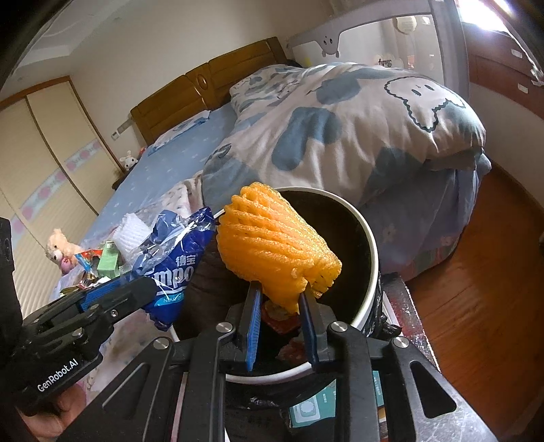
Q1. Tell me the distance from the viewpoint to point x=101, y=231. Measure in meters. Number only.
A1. 0.777

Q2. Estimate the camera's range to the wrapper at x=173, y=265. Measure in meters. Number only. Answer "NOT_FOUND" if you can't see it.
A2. 0.140

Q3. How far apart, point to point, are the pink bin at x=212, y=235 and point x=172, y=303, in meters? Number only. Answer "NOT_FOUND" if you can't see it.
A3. NOT_FOUND

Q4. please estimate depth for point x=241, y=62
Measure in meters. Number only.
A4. 1.571

